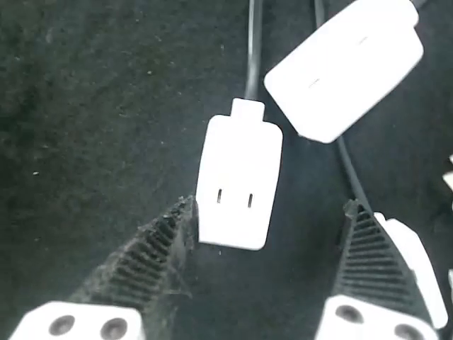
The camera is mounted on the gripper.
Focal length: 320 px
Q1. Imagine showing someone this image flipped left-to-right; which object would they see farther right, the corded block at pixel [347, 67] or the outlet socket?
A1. the outlet socket

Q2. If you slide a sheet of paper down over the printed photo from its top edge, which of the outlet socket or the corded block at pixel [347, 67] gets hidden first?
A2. the corded block

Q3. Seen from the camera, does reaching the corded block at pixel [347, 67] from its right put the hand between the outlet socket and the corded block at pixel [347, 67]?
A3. no

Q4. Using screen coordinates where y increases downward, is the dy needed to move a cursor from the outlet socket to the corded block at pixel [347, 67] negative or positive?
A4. negative

